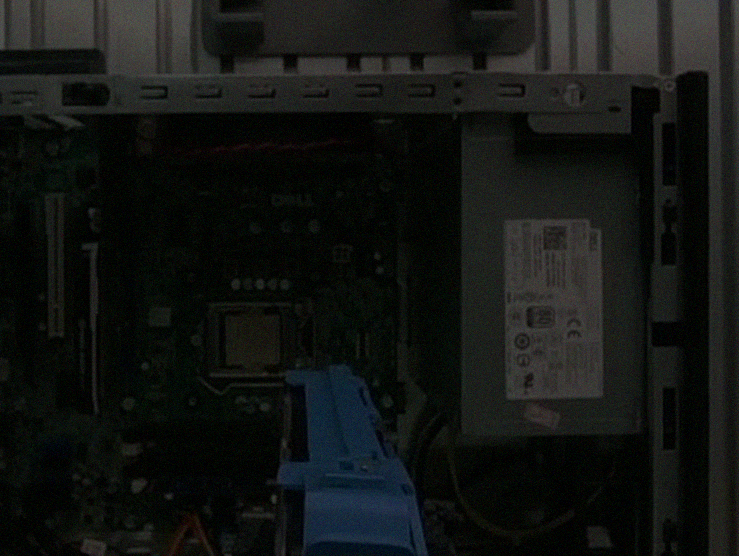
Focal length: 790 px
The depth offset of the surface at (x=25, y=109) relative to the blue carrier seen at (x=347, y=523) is 0.18 metres.
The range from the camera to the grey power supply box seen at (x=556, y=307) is 0.35 metres.
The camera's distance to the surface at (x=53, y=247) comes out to 0.45 metres.
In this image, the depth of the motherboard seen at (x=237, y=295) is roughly 0.47 metres.
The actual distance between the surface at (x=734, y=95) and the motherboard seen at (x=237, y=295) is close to 0.34 metres.
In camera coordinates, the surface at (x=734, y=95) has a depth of 0.52 metres.
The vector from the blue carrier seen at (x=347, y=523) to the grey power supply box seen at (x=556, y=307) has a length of 0.24 metres.
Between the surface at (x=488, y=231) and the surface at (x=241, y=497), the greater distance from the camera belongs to the surface at (x=241, y=497).
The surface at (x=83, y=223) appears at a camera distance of 0.46 metres.
